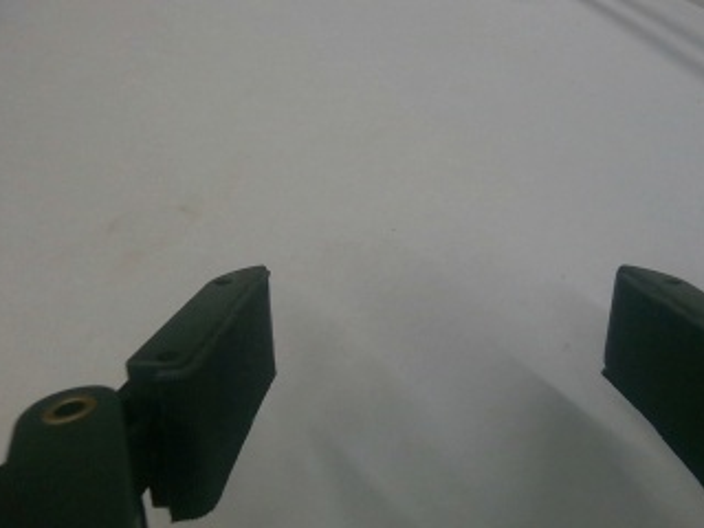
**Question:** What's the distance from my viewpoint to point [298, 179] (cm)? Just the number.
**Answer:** 16.7

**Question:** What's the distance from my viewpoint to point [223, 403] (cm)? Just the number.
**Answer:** 7.3

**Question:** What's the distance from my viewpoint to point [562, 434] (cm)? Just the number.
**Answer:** 10.5

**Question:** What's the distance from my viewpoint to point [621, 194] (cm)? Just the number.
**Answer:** 14.7

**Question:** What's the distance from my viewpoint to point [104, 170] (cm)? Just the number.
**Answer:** 18.0

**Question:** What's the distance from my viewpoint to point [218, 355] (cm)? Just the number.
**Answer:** 7.1

